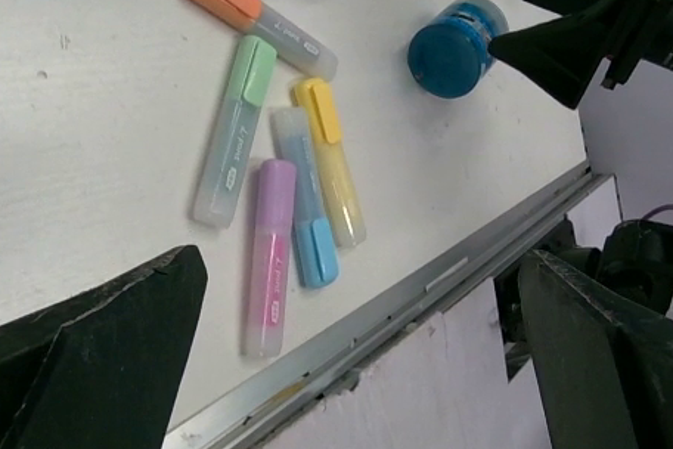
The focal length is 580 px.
Please tell me the depth of the metal rail located at (408, 302) as seen from the camera.
1: 0.478m
2: 0.274m
Answer:
1: 0.478m
How big is the sideways gap from the hand to the metal rail located at (408, 302), and which way?
1: left: 0.027m
2: right: 0.027m
Answer:
2: right: 0.027m
